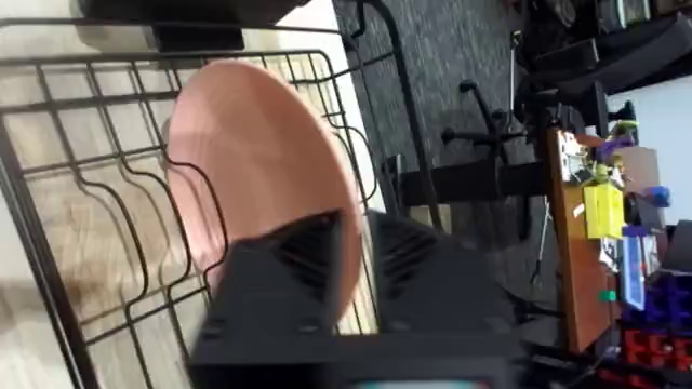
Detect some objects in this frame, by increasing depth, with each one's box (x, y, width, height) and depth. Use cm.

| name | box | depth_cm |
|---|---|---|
| black wire dish rack | [0, 0, 427, 388] | 26.5 |
| wooden desk | [545, 131, 75, 221] | 130.8 |
| yellow box | [584, 183, 40, 56] | 132.8 |
| black office chair | [441, 32, 91, 209] | 286.2 |

